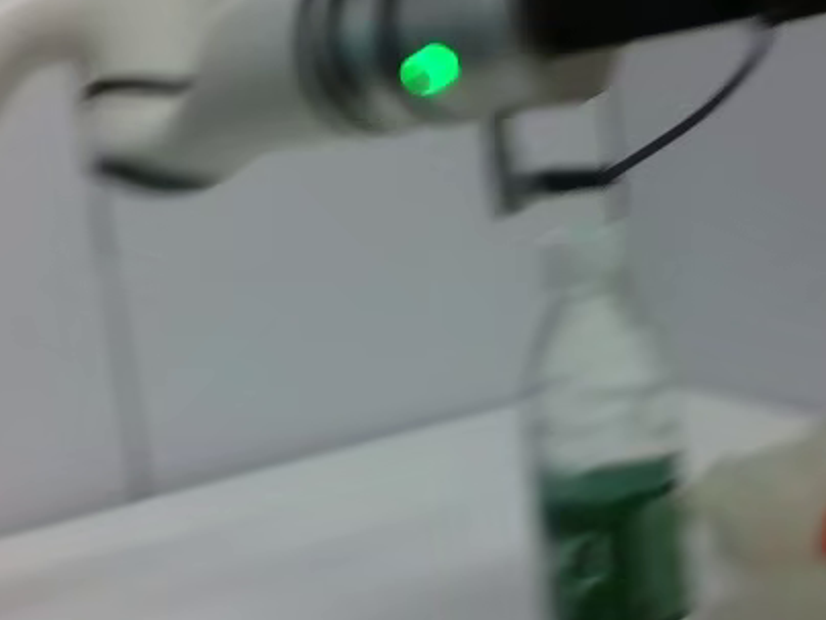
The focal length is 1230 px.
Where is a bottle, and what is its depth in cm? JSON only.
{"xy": [604, 430], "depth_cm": 46.4}
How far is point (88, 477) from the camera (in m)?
0.871
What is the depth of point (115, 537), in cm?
80.6
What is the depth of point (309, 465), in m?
0.912
